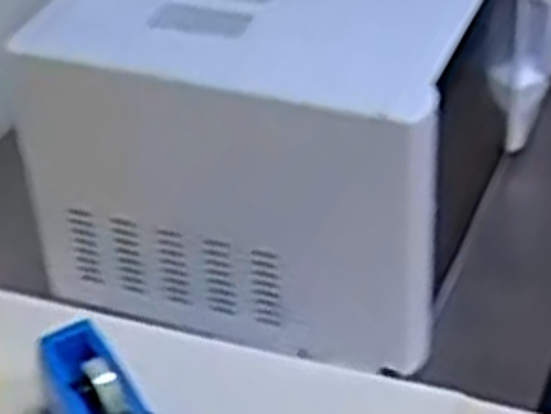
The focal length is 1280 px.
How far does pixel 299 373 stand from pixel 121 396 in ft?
0.616

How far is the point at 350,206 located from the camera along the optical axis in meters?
0.932

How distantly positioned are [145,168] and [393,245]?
0.646 ft

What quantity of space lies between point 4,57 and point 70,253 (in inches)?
6.94

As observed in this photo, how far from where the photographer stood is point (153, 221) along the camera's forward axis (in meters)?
1.004

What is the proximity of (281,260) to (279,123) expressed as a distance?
0.129m

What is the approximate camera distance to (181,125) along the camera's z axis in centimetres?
93.7

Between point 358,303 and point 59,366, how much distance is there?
23.6 cm

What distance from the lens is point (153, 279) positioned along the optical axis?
3.390 ft

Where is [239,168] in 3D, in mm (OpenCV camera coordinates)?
(-26, -28, 944)

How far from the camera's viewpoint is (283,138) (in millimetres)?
911

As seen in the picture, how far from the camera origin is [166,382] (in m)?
1.076

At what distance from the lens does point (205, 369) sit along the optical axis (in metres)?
1.061

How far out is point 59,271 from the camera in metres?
1.069

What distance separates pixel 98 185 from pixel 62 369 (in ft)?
0.537

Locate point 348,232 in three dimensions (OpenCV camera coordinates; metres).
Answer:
(0.054, 0.019, 0.951)

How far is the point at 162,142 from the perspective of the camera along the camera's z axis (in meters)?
0.952

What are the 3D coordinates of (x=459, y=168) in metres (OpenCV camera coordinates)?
(0.179, -0.037, 1.247)
